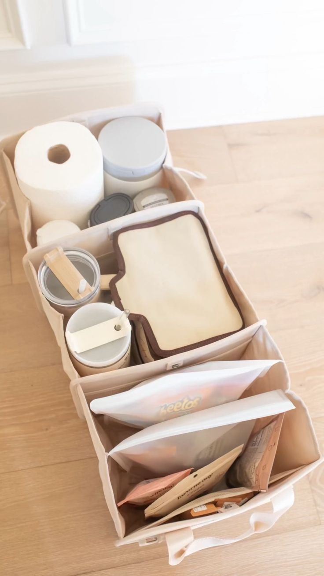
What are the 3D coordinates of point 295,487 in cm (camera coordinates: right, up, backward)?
(25, -37, -94)

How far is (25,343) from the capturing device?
3.34 ft

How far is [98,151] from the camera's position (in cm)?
88

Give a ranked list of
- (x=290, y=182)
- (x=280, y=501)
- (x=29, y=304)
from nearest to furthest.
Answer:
(x=280, y=501) → (x=29, y=304) → (x=290, y=182)

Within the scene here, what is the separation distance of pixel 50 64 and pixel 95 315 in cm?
61

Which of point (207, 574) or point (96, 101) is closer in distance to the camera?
point (207, 574)

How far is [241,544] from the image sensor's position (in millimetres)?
899

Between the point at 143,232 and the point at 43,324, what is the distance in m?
0.33

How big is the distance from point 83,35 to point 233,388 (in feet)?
2.46

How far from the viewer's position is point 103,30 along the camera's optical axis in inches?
39.7

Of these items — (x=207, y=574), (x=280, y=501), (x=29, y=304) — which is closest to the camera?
(x=280, y=501)

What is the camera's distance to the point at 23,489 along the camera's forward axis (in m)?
0.90

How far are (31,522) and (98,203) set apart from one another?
0.58m

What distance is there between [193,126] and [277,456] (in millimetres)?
853

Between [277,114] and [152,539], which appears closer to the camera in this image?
[152,539]

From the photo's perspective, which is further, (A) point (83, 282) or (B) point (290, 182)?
(B) point (290, 182)

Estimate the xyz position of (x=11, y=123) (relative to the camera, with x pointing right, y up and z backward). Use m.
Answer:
(-0.35, 0.38, -1.18)

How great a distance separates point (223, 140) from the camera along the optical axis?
1.30 meters

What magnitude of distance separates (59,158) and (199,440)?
545mm

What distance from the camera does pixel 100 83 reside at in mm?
1128

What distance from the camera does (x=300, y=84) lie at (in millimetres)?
1281

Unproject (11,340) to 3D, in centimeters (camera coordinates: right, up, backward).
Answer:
(-30, -11, -102)

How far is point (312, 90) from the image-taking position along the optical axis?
130cm
